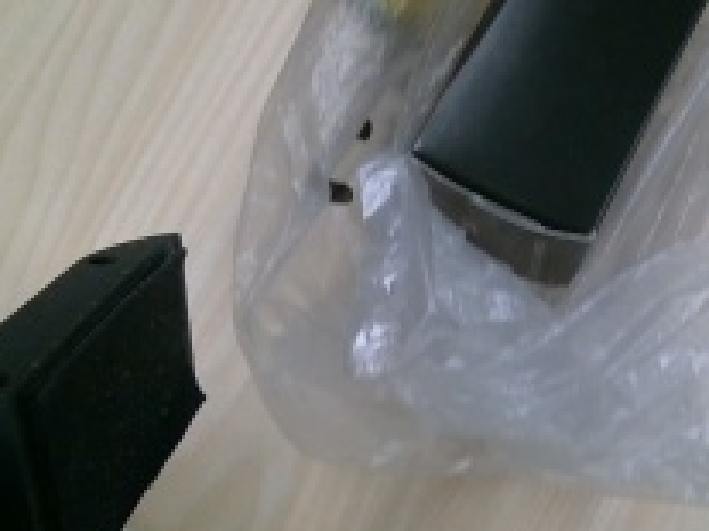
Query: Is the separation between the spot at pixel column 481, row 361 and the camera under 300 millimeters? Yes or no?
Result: yes
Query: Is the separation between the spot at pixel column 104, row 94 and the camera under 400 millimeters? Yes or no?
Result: yes
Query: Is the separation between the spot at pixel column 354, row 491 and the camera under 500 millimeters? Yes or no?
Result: yes
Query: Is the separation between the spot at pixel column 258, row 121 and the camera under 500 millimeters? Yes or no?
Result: yes
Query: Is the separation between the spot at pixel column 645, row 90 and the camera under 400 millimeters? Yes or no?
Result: yes
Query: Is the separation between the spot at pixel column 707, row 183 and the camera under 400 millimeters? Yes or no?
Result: yes
